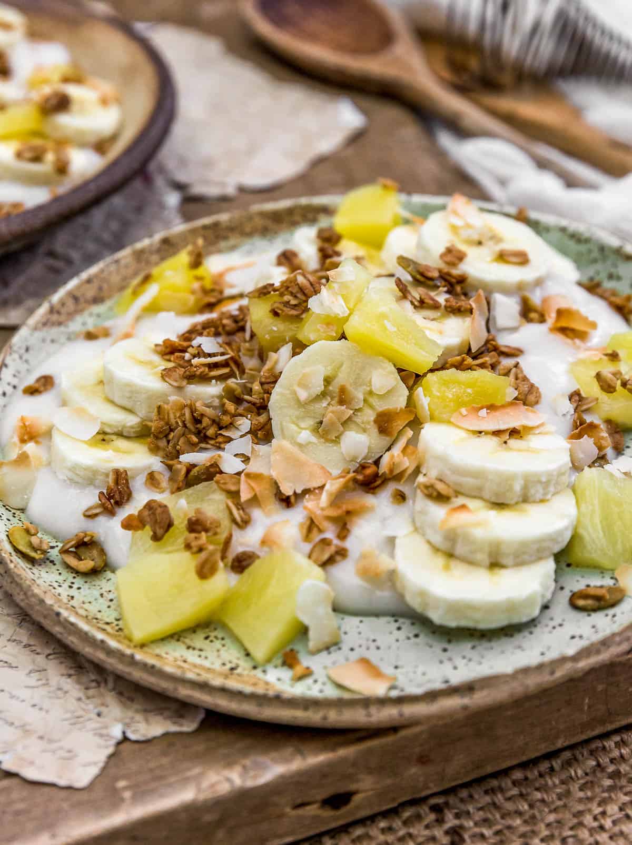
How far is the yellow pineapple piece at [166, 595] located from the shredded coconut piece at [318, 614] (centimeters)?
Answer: approximately 3.1 centimeters
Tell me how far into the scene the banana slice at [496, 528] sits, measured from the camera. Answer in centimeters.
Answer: approximately 28.3 centimeters
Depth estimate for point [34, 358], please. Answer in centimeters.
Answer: approximately 35.9 centimeters
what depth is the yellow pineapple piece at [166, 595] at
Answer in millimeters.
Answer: approximately 288 millimeters
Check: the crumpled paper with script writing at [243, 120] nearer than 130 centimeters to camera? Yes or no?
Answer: yes
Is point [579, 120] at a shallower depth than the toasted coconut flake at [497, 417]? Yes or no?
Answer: no
